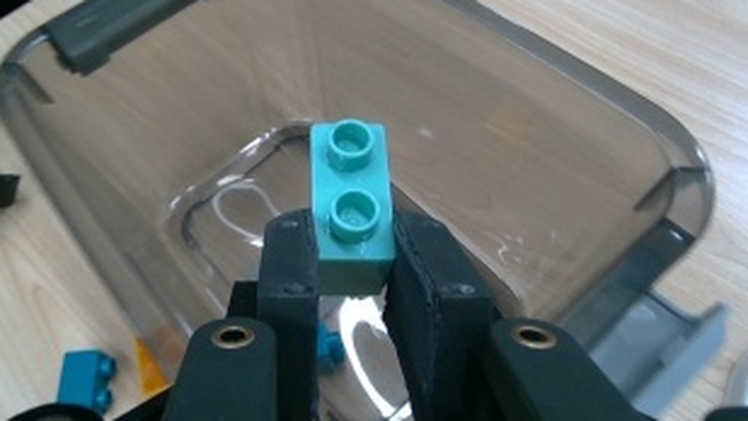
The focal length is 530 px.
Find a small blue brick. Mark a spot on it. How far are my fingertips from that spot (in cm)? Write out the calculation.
Where the fingertips would meet: at (350, 253), depth ≈ 11.2 cm
Small blue brick: at (349, 192), depth ≈ 10.2 cm
Forward = object depth − fingertip depth = 10.2 − 11.2 = -1.0 cm
Right of the fingertips ≈ -0.1 cm
Down from the fingertips ≈ -1.2 cm
Distance = √(forward² + right² + down²) = √((-1.0)² + (-0.1)² + (-1.2)²) = 1.6 cm
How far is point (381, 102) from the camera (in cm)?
29.0
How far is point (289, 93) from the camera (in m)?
0.338
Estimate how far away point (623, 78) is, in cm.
33.1
